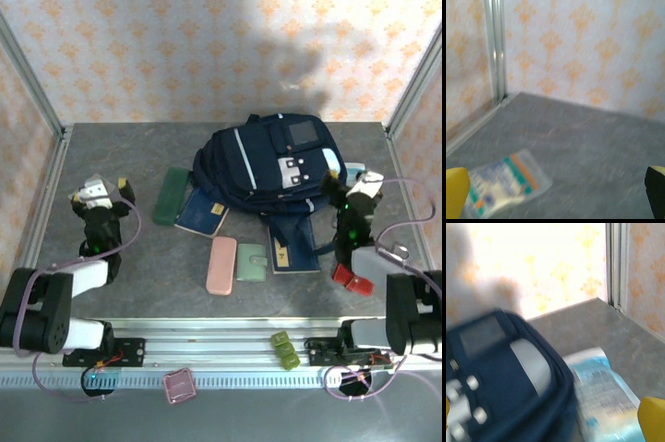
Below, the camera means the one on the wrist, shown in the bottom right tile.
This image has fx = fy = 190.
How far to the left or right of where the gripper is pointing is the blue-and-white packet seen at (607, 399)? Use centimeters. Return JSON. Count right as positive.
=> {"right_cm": 8.6}
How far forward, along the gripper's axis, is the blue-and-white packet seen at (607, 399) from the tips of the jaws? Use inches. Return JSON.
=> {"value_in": 4.9}
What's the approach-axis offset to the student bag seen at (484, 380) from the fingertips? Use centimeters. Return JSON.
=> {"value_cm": 15.2}
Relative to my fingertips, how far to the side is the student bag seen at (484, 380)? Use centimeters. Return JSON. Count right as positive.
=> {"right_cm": -8.9}
